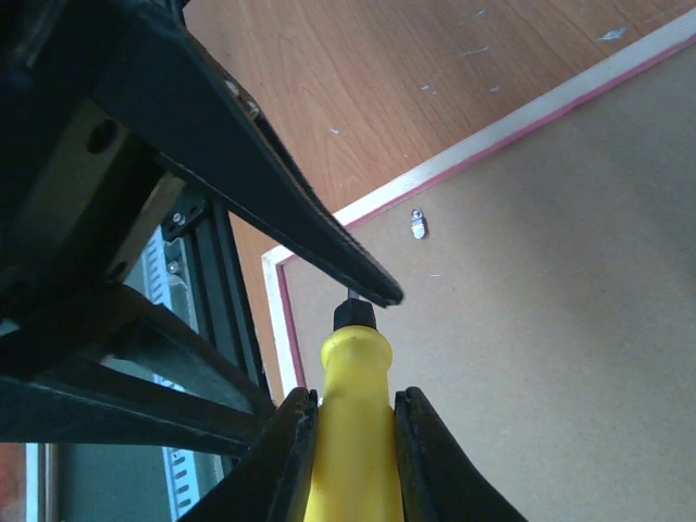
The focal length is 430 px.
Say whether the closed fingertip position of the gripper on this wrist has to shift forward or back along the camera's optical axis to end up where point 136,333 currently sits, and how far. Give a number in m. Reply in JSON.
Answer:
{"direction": "forward", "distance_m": 0.036}

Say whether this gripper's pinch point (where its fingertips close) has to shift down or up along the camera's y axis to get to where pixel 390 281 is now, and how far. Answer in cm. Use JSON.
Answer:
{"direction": "up", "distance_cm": 2.7}

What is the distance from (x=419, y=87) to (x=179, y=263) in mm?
285

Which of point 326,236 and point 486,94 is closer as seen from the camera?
point 326,236

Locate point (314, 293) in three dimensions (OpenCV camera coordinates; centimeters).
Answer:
(-2.5, 2.5, 31.9)

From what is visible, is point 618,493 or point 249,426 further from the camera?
point 618,493

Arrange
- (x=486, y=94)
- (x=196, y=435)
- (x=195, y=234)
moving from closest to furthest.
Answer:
(x=196, y=435) → (x=486, y=94) → (x=195, y=234)

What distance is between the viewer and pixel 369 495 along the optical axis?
0.250 ft

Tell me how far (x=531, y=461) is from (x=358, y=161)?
0.773 feet

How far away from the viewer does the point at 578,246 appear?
228mm

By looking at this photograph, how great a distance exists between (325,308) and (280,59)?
26.9 centimetres

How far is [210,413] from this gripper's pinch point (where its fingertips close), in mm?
39

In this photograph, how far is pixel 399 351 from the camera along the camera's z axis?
27.1 centimetres

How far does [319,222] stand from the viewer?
0.094m

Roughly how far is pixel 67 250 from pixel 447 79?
10.97 inches

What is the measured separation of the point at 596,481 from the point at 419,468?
0.617 ft

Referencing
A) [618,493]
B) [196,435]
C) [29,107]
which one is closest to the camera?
[29,107]

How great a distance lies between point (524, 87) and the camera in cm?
27.6

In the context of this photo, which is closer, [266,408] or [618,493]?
[266,408]

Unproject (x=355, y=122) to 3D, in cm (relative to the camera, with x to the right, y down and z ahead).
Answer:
(0.6, -11.3, 35.1)

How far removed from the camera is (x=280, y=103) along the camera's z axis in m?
0.409

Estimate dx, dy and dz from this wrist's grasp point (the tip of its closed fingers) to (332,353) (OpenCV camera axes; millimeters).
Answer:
(-5, -8, 13)

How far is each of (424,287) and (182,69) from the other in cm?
21.6

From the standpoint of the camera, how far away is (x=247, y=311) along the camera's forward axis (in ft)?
1.222

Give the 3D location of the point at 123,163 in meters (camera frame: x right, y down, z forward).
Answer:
(-0.061, -0.026, 0.115)

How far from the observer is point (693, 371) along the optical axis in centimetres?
19.0

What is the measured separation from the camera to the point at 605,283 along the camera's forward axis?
0.711 ft
